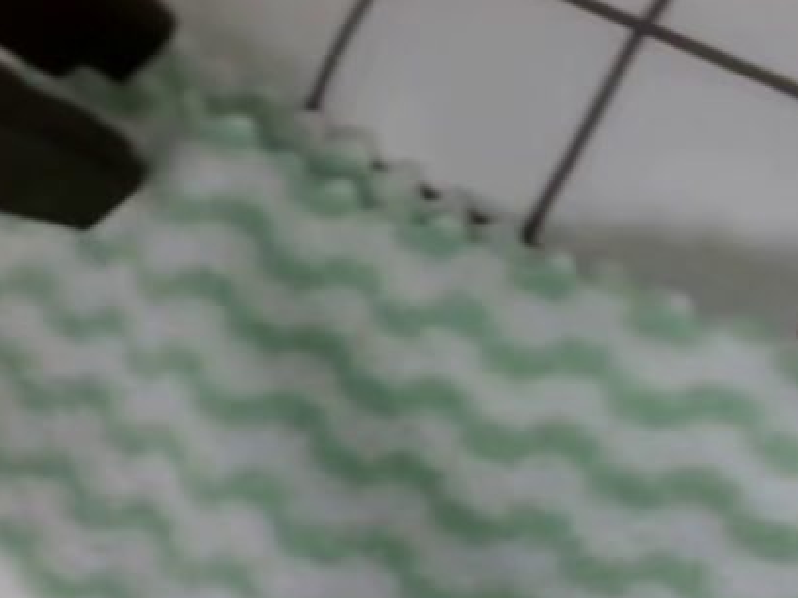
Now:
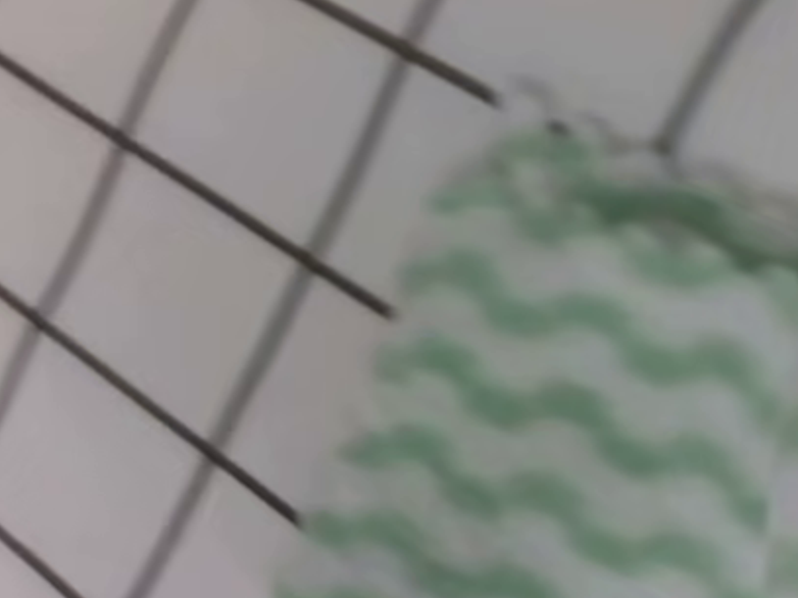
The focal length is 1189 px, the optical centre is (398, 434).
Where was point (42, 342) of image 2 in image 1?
out of view
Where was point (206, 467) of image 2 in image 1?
out of view
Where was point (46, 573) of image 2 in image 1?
out of view
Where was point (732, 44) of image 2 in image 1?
out of view
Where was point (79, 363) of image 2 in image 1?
out of view
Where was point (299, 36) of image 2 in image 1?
out of view
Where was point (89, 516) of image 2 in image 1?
out of view
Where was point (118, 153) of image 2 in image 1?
out of view
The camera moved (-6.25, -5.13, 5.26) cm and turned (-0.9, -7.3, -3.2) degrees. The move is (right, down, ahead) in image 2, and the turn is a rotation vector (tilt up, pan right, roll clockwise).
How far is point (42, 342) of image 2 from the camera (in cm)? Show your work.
In image 1: out of view, so can't triangulate
Depth by eye ~ 23.9 cm
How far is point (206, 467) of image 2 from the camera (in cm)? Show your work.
In image 1: out of view, so can't triangulate
Depth by eye ~ 22.0 cm
